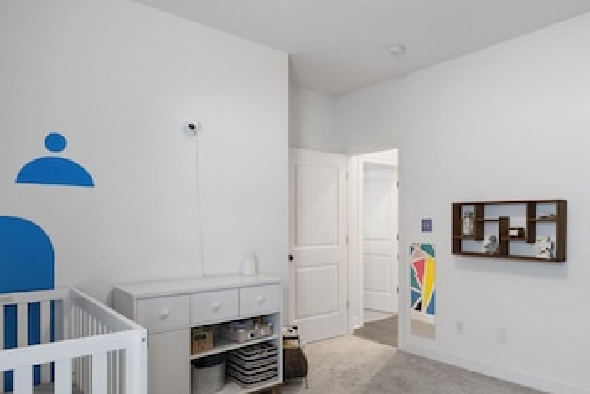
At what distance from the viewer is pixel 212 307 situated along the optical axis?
8.66 feet

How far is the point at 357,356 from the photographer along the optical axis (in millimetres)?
3677

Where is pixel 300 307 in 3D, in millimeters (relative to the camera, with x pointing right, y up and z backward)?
(85, -1049, -4147)

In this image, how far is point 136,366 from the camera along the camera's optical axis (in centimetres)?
150

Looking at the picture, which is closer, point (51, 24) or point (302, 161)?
point (51, 24)

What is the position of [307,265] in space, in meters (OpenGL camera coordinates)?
(0.15, -0.67, -4.23)

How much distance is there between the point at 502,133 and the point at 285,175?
167cm

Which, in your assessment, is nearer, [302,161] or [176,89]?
[176,89]

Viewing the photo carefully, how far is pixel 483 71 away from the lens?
10.5 ft

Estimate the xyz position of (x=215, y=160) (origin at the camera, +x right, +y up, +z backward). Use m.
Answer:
(-0.52, 0.25, -3.22)

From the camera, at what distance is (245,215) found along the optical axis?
336 cm

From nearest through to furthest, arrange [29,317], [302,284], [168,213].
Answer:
1. [29,317]
2. [168,213]
3. [302,284]

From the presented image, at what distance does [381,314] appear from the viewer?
5.32 meters

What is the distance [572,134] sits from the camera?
8.59 ft

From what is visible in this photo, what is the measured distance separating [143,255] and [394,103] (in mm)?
2429

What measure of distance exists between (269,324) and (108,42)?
6.45 ft

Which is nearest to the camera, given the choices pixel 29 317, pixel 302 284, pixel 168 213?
pixel 29 317

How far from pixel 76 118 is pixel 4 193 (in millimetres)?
540

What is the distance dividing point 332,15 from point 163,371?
2346mm

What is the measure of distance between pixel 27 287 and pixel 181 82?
4.91 feet

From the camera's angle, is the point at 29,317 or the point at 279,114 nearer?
the point at 29,317

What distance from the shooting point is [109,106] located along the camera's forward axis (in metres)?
2.85

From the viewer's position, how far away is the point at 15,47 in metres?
2.61
